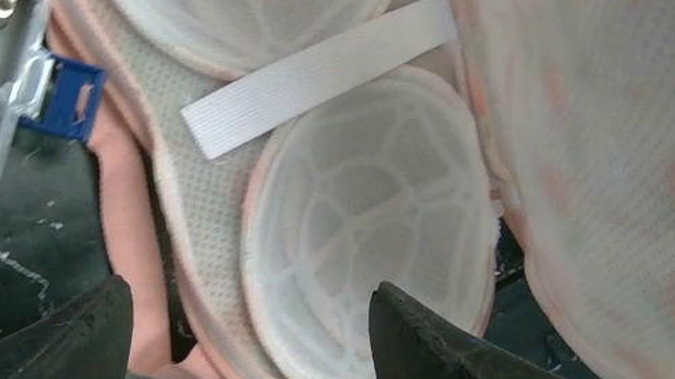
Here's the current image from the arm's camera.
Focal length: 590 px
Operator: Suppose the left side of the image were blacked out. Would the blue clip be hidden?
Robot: yes
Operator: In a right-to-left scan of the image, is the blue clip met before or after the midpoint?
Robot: after
